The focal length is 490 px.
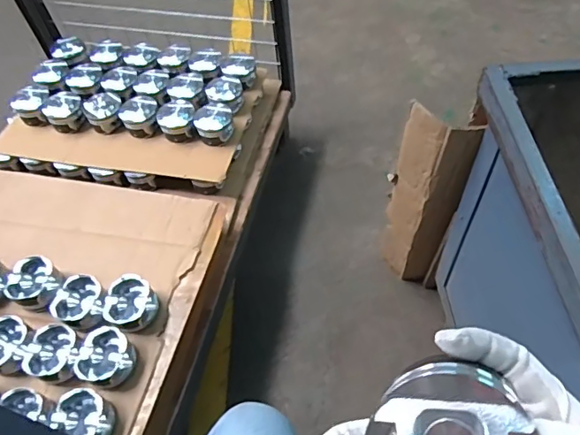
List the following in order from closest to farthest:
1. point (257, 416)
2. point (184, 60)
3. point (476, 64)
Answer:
point (257, 416) → point (184, 60) → point (476, 64)

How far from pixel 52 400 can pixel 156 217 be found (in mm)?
373

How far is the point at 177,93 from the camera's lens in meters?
1.175

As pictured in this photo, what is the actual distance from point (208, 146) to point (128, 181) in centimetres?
19.6

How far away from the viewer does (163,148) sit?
1142 millimetres

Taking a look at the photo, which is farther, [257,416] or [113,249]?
[113,249]

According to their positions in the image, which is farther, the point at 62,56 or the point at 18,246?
the point at 62,56

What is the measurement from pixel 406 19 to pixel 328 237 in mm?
988

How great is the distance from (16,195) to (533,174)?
103.9 cm

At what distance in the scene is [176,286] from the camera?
936 mm

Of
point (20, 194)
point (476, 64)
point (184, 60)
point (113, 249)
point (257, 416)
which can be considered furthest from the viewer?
point (476, 64)

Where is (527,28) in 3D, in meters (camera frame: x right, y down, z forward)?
(0.844, -0.671, 1.693)

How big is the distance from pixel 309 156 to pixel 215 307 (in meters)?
0.582

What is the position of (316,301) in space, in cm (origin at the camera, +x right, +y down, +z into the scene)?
(6.6, 20.1, 117.9)

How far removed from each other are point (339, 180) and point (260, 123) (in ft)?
0.933

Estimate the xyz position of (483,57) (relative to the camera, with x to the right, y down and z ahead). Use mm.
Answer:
(619, -514, 1536)

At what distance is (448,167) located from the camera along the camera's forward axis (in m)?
0.734

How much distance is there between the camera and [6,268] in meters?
0.962

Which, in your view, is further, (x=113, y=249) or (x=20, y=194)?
(x=20, y=194)

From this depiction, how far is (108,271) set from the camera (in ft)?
3.109

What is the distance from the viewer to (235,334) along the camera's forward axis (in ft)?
3.767

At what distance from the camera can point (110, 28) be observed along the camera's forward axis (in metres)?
1.317

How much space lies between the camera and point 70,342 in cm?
84.7
